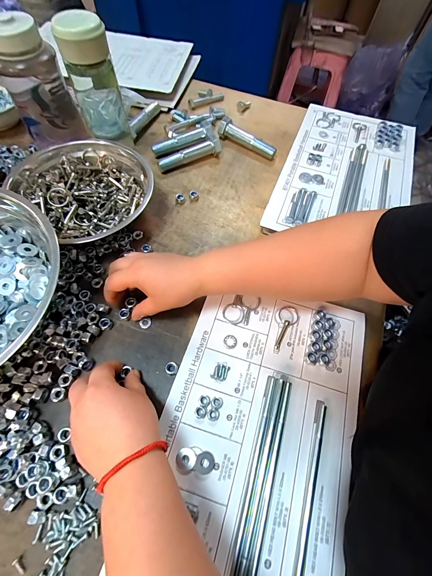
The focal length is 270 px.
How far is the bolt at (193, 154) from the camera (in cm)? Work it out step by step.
Edges: (158, 165), (220, 145)
Real size ≈ 12.5 cm
Size in the image = √((220 − 158)² + (165 − 145)²) = 65 px
Distance = focal length × real size / size in the image = 270 × 12.5 / 65 = 51.9 cm
